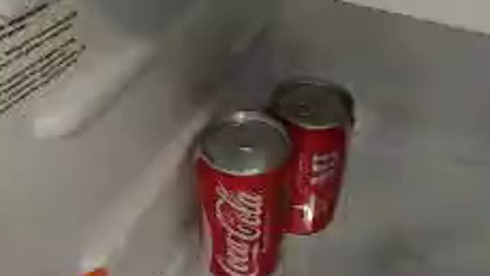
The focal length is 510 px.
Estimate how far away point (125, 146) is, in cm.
25.6
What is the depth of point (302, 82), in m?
0.343
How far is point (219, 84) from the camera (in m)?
0.352
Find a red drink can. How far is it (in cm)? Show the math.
Position in the image: (245, 146)
Opposite edges: (197, 196), (285, 196)
Size in the image = 285 - 197 = 88 px
Actual size ≈ 5.1 cm
Depth = focal length * actual size / size in the image = 510 * 5.1 / 88 = 29.6 cm
